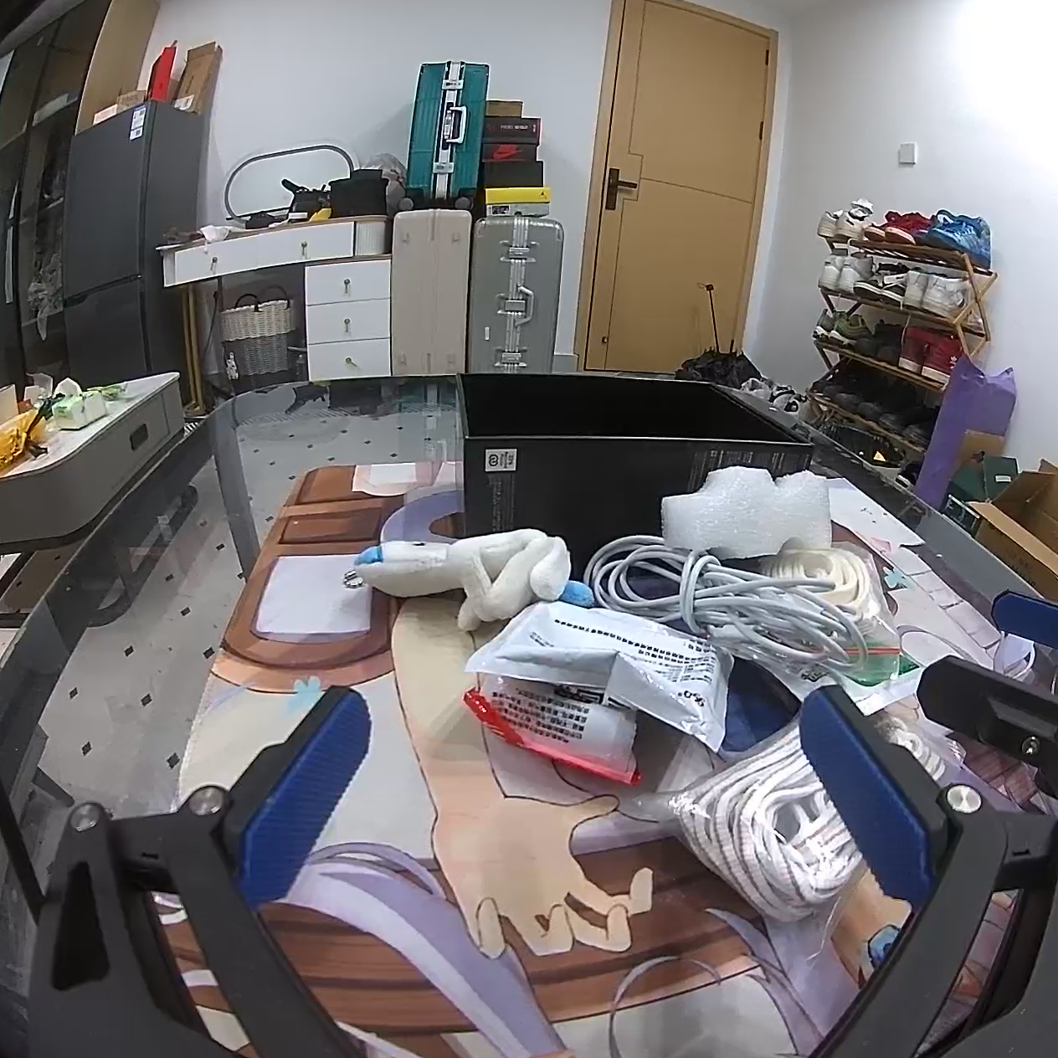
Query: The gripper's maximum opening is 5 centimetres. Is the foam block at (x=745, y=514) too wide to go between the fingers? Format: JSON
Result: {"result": false}
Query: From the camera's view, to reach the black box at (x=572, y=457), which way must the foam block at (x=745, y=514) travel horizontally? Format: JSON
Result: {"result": "left"}
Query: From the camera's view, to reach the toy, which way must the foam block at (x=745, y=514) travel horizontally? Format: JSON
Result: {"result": "left"}
